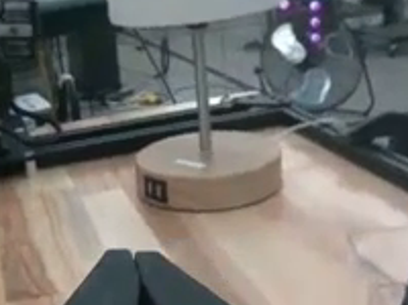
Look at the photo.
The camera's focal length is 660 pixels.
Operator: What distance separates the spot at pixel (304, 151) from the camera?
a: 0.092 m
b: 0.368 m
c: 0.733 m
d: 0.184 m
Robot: c: 0.733 m
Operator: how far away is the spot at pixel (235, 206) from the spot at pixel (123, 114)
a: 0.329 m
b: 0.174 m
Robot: a: 0.329 m
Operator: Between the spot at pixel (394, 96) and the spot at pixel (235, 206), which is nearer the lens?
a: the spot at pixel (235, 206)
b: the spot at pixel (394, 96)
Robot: a: the spot at pixel (235, 206)
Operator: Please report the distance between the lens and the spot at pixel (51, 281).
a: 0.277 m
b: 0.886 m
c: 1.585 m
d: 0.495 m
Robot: d: 0.495 m
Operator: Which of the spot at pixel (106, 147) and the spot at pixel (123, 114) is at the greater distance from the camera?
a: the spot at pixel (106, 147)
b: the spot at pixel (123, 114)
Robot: b: the spot at pixel (123, 114)
